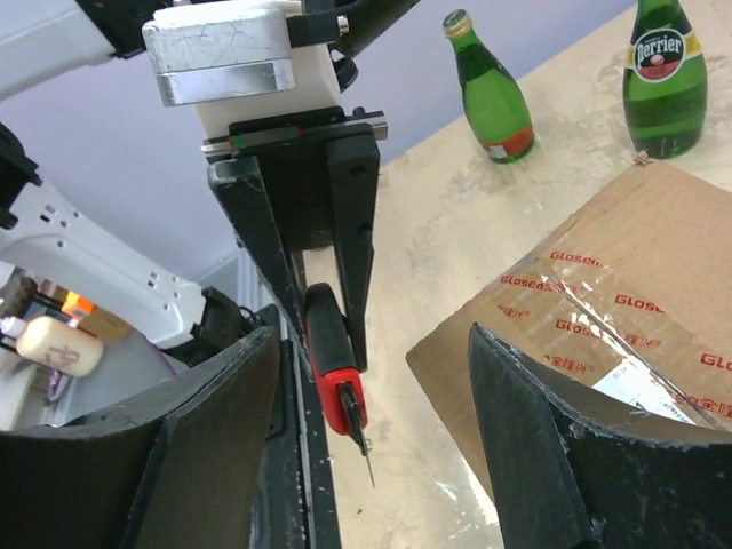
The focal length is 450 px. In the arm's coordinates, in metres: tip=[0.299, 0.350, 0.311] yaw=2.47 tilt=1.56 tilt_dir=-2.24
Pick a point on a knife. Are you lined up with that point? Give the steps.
Knife: at (332, 366)
Where the gripper would land if lowered straight down: (563, 512)
Gap right in the picture ≈ -0.023 m
Gap up in the picture ≈ 0.000 m
Picture right, in the arm's axes = (cos(yaw), sin(yaw)) = (cos(2.47), sin(2.47)) = (-0.783, 0.622)
Picture up, in the arm's axes = (-sin(yaw), cos(yaw)) = (-0.622, -0.783)
Move = gap right * picture right + gap up * picture up = -0.023 * (-0.783, 0.622) + 0.000 * (-0.622, -0.783) = (0.018, -0.014) m
Target = tip + move = (0.299, 0.350) + (0.018, -0.014) = (0.317, 0.336) m
Length of the move = sqrt(0.018^2 + (-0.014)^2) = 0.023 m
Lined up (within 0.02 m)? 0.023 >= 0.02, so no
